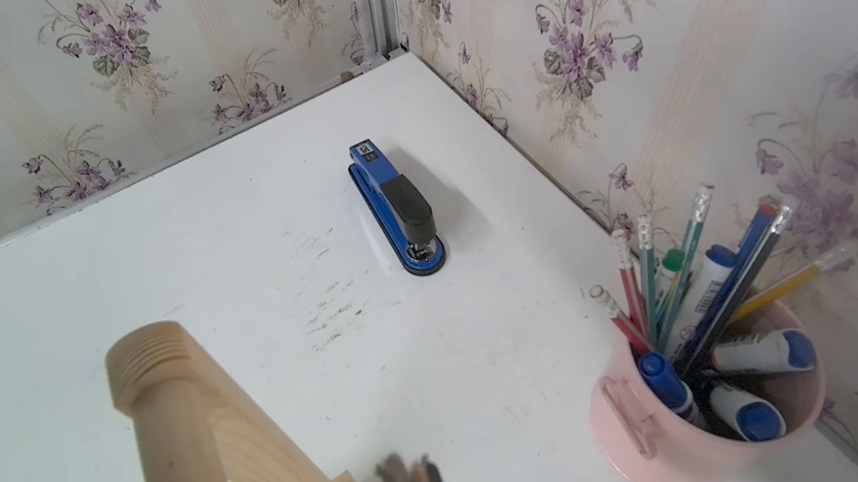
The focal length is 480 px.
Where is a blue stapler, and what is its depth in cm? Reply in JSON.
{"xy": [396, 202], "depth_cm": 42.4}
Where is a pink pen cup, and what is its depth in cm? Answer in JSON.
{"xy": [673, 458], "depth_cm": 26.5}
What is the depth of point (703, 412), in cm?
27.4
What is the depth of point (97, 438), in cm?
38.3
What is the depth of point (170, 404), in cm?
13.1
